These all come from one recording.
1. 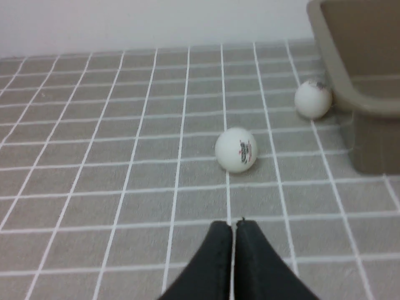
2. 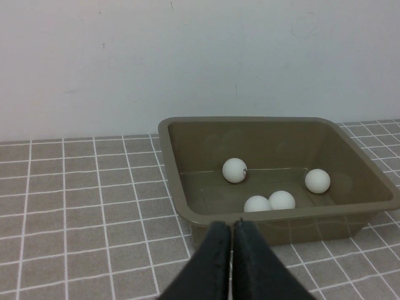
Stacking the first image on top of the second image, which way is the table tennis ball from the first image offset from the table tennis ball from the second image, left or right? left
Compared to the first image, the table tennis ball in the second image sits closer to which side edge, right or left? right
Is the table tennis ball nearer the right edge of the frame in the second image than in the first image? yes
